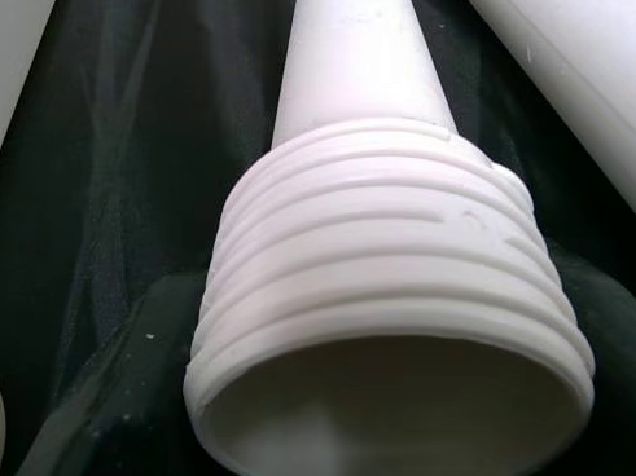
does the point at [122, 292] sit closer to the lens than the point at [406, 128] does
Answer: no
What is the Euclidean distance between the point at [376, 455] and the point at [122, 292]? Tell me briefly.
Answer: About 7 centimetres, straight-line.
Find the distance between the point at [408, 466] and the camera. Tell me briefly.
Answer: Around 7 centimetres.
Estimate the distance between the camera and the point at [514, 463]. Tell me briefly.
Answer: Roughly 6 centimetres from the viewpoint.
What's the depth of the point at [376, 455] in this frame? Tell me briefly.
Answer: Roughly 7 centimetres.
